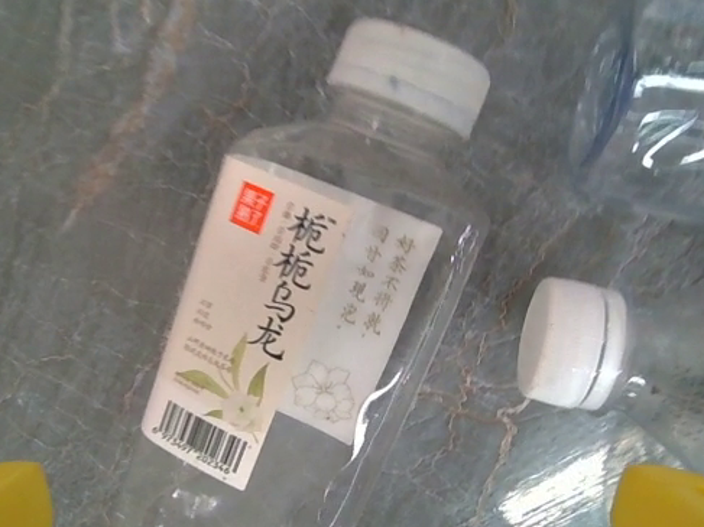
Q: How long is a straight line from the fingertips to the white-label tea bottle located at (301,364)? Reply in plain English.
A: That's about 5.3 centimeters.
